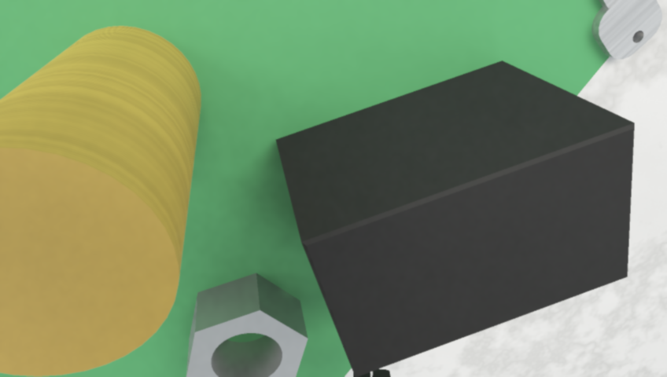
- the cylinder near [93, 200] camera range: 6.3cm
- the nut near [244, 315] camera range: 15.9cm
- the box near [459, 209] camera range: 10.6cm
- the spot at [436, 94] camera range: 14.8cm
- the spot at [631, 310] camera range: 23.1cm
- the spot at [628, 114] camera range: 17.7cm
